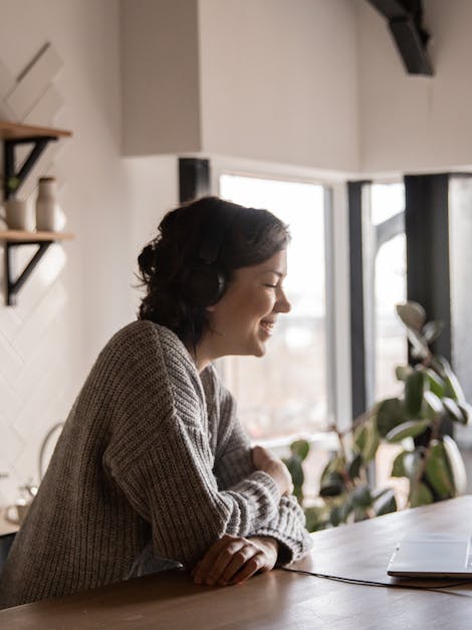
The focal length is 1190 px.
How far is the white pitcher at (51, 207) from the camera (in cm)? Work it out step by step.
Opposite edges: (48, 175), (50, 232)
True size ≈ 16.1 cm
Size in pixels = √((50 − 48)² + (232 − 175)²) = 57 px
Depth = focal length × true size ÷ size in pixels = 1190 × 16.1 ÷ 57 = 336.1 cm
